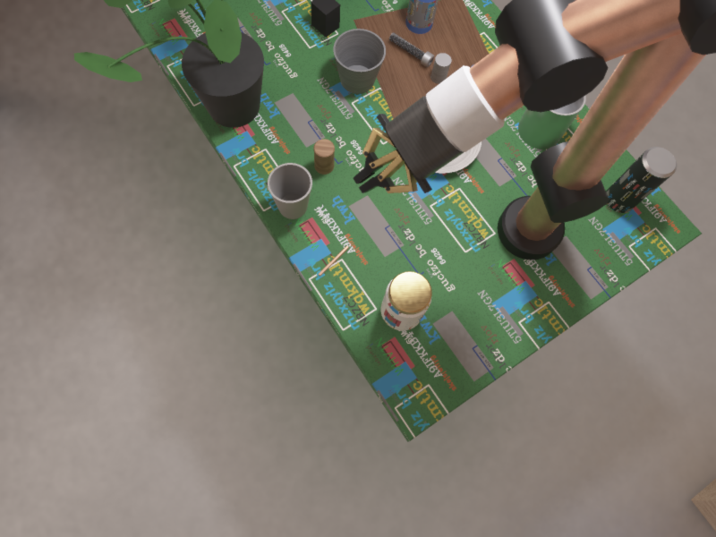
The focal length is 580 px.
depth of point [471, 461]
roughly 1585 mm
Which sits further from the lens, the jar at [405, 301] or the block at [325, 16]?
the block
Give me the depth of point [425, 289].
roughly 811 mm
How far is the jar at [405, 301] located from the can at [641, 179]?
roughly 420 mm
